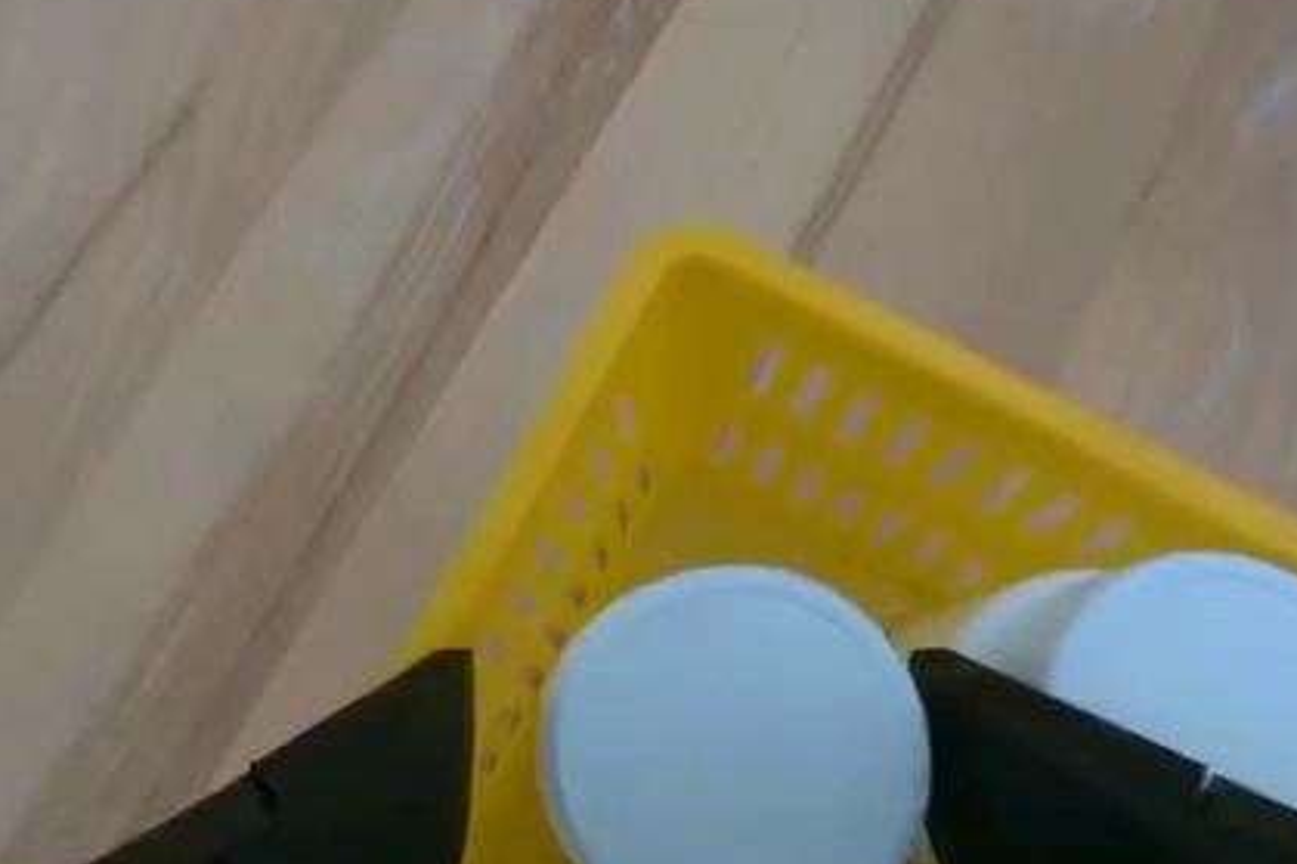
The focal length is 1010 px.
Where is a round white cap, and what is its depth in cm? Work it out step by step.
Location: (732, 744)
Endpoints: (543, 760), (927, 760)
Apparent span = 927 − 543 = 384 px
Actual span ≈ 3.6 cm
Distance from the camera = focal length × actual span / apparent span = 1010 × 3.6 / 384 = 9.5 cm
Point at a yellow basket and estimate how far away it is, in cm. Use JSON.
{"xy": [775, 432], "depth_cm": 15.0}
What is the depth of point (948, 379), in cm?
12.2
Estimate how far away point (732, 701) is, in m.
0.094
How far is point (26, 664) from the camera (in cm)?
16.9
